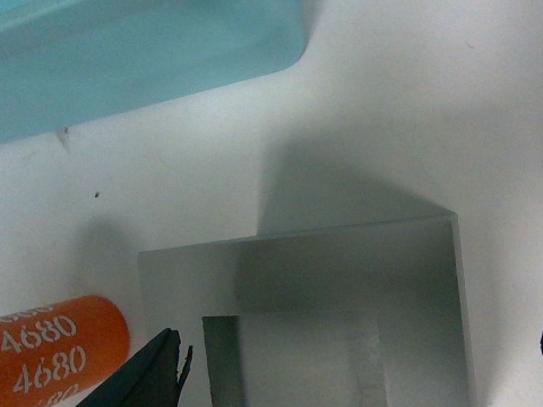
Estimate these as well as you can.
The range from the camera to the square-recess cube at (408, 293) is 11 centimeters.
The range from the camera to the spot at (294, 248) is 12 centimeters.
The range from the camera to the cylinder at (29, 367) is 19 centimeters.
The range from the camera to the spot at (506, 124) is 17 centimeters.
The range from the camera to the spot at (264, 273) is 12 centimeters.
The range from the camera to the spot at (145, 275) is 14 centimeters.
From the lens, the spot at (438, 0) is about 18 centimeters away.
